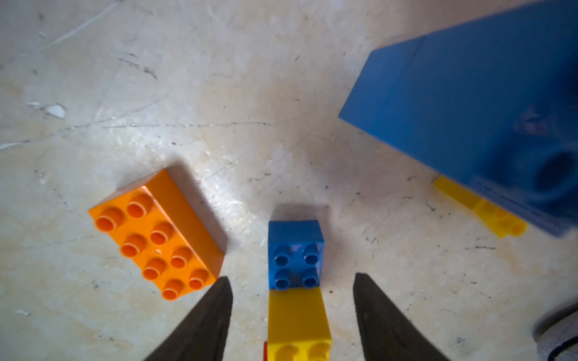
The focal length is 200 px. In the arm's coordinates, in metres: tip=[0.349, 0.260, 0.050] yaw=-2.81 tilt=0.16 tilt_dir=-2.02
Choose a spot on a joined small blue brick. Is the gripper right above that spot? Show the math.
Joined small blue brick: pixel (295, 253)
Spot straight below the gripper: (288, 261)
Error right in the image: about 0.004 m
Error up in the image: about 0.004 m
Image right, in the arm's axes = (cos(yaw), sin(yaw)) = (cos(-2.81), sin(-2.81)) = (-0.946, -0.326)
Image up, in the arm's axes = (-sin(yaw), cos(yaw)) = (0.326, -0.946)
Move = error right * image right + error up * image up = 0.004 * (-0.946, -0.326) + 0.004 * (0.326, -0.946) = (-0.002, -0.005) m
New position = tip + move = (0.349, 0.260) + (-0.002, -0.005) = (0.347, 0.255) m
Length of the move = sqrt((-0.002)^2 + (-0.005)^2) = 0.005 m
Lined up (within 0.02 m)? 0.005 < 0.02, so yes
